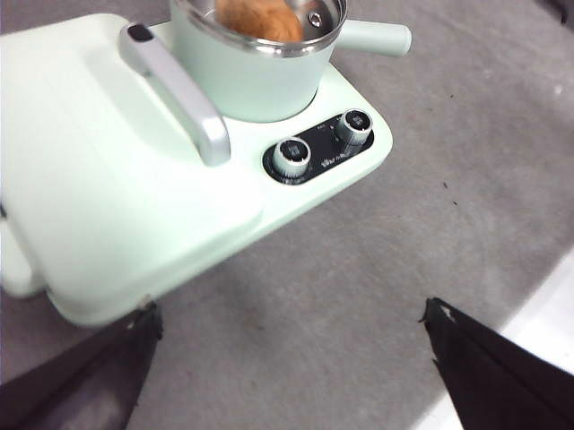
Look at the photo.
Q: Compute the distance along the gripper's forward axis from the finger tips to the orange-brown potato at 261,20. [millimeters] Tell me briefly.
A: 287 mm forward.
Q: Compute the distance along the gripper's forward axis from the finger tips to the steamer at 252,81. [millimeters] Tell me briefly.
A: 265 mm forward.
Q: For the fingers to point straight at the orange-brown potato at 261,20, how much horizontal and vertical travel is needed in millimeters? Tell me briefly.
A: Correction is 29 mm left and 106 mm up.
